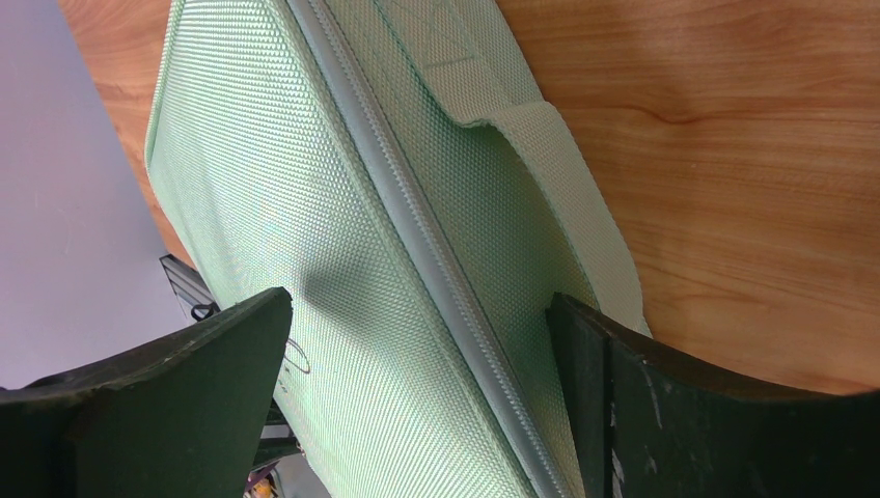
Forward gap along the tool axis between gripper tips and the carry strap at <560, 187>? Estimated 0.6 in.
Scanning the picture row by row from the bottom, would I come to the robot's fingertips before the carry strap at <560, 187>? Yes.
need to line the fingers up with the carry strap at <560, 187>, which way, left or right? The carry strap at <560, 187>? right.
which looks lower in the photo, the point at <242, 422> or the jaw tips The point at <242, 422> is lower in the photo.
